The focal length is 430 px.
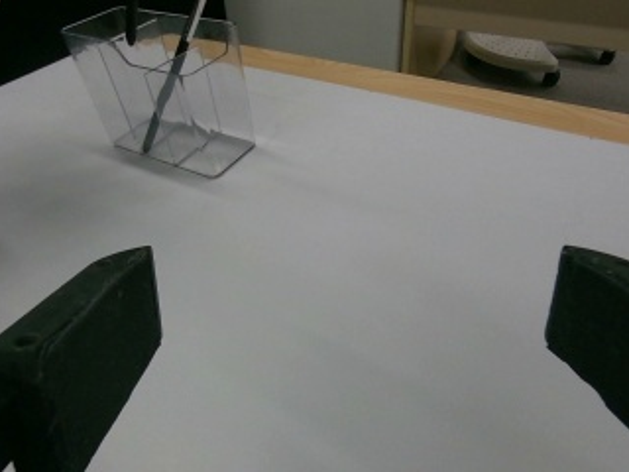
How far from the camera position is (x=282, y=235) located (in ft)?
0.953

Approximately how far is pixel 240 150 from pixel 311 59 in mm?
254

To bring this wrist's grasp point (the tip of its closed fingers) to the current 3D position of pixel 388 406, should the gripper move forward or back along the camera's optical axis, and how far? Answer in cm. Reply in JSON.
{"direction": "forward", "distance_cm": 8.9}

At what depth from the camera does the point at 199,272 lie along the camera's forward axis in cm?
27.0

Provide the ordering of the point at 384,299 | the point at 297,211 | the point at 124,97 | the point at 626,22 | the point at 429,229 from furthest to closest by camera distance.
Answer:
the point at 626,22, the point at 124,97, the point at 297,211, the point at 429,229, the point at 384,299

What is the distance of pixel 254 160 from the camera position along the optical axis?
35.7 cm

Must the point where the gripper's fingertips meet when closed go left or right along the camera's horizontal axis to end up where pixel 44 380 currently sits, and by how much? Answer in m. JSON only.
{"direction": "left", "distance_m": 0.046}

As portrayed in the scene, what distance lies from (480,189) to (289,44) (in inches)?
58.37

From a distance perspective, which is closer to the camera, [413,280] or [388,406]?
[388,406]

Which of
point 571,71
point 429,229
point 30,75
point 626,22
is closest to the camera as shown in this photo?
point 429,229

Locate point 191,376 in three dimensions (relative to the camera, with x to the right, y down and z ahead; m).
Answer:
(-0.063, 0.072, 0.219)

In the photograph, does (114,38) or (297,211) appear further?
(114,38)

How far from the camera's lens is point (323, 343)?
0.229m

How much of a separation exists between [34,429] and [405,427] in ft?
0.553

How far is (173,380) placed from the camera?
21.8cm

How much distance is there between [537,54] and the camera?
1.652m

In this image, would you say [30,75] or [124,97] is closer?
[124,97]

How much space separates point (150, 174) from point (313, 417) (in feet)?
0.805

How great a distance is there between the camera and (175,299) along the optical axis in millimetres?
255

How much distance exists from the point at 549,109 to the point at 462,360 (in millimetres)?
328

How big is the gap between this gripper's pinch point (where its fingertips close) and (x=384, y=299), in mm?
142

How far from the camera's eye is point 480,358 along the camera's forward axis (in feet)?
0.711

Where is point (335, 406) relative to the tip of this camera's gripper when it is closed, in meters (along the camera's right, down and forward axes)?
(0.001, 0.075, 0.091)

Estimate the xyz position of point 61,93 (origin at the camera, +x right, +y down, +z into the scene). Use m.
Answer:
(-0.284, -0.160, 0.476)

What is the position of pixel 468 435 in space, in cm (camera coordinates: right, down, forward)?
(6.9, 8.9, 19.0)

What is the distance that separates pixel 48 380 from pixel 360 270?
21.5 centimetres

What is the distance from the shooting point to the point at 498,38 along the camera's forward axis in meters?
1.758
